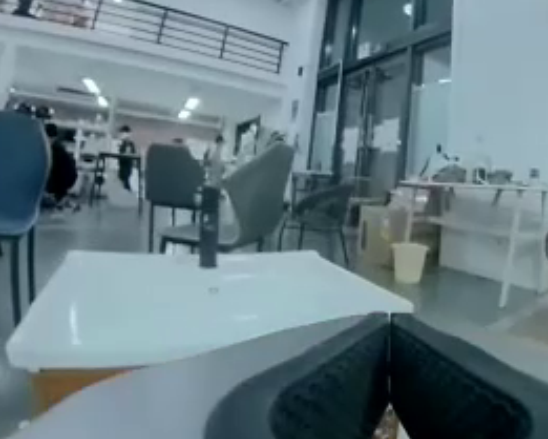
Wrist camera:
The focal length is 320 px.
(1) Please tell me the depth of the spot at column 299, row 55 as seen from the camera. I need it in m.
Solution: 5.921
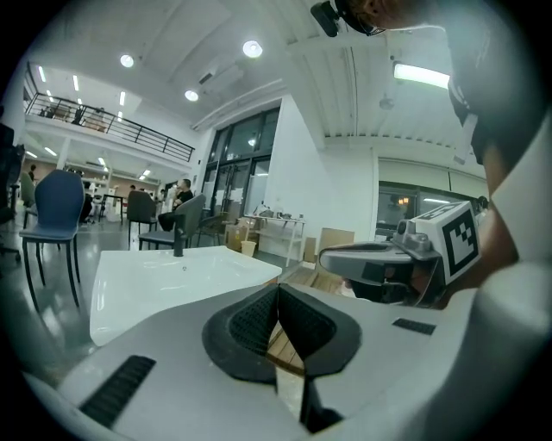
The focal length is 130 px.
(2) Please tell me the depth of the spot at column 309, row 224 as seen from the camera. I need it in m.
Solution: 2.605
